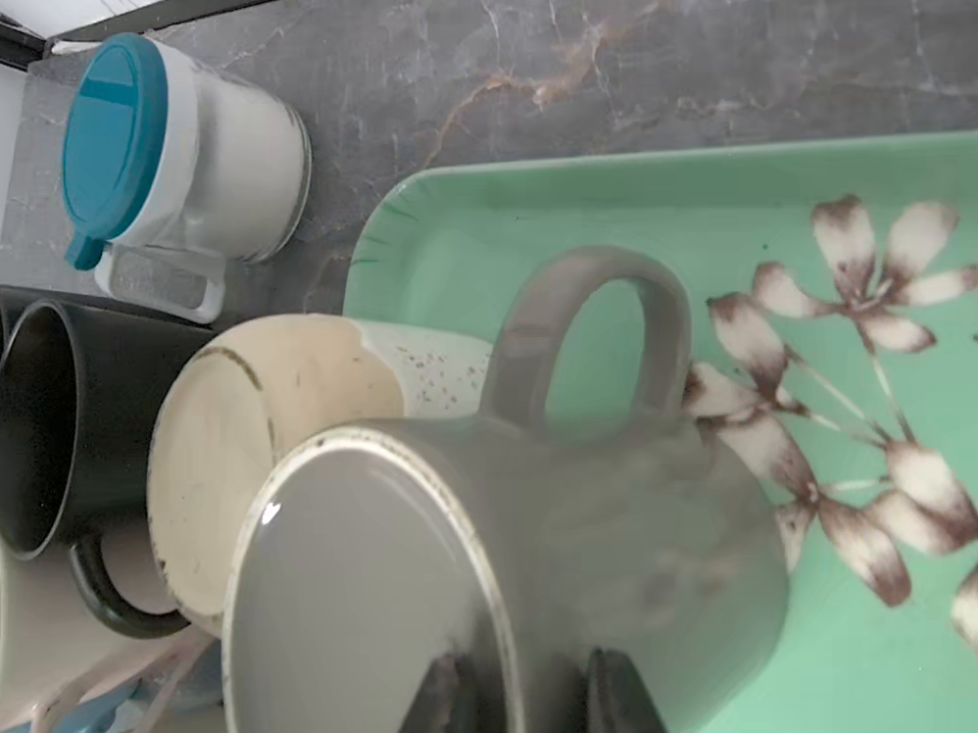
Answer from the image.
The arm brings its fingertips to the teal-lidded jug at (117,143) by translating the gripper 0.168 m left, 0.023 m up and 0.214 m forward.
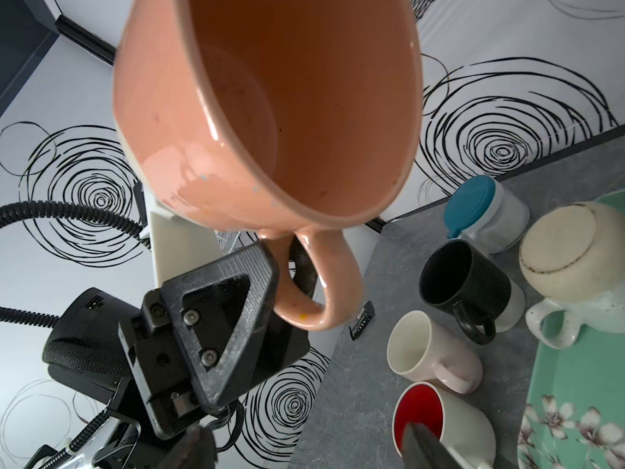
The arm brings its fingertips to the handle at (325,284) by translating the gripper 0.007 m right, 0.035 m up and 0.028 m forward.
